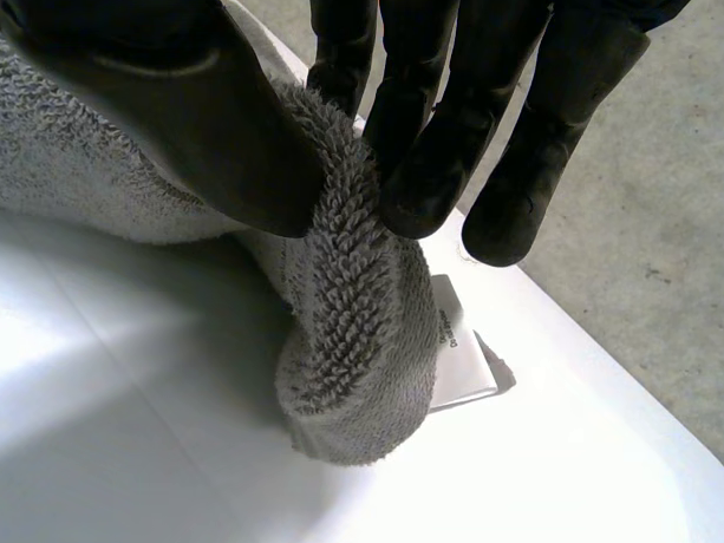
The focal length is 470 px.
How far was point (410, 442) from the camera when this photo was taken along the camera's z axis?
23.0 cm

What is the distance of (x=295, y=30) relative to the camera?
0.706 m

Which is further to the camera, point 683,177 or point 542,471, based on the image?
point 683,177

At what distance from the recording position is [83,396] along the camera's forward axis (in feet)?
0.486

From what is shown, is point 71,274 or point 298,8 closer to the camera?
point 71,274

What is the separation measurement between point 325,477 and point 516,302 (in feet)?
1.230

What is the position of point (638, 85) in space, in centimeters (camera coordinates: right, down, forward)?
(31.5, -21.2, 53.0)

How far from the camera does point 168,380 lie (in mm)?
172

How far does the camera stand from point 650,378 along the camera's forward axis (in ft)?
1.919

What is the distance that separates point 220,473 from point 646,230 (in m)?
0.566

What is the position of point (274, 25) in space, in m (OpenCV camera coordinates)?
(-0.137, -0.386, 0.719)

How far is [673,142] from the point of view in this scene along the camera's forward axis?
0.526 meters

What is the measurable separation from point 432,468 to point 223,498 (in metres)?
0.111

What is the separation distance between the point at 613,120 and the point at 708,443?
0.407 meters

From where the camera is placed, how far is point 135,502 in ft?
0.446

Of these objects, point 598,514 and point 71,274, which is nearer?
point 71,274

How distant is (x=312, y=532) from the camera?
0.164 metres

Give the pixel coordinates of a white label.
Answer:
(457,361)
